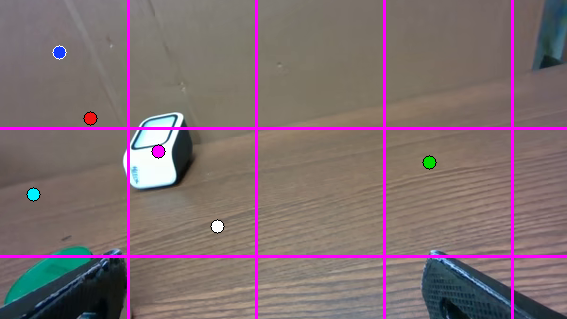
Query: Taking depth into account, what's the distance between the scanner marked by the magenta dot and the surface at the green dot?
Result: 40 cm
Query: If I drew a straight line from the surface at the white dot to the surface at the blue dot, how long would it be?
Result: 47 cm
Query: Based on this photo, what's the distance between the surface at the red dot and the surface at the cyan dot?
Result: 19 cm
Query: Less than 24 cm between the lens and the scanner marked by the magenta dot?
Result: nope
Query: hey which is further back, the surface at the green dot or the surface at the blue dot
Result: the surface at the blue dot
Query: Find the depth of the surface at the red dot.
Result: 61 cm
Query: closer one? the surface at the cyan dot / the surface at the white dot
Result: the surface at the white dot
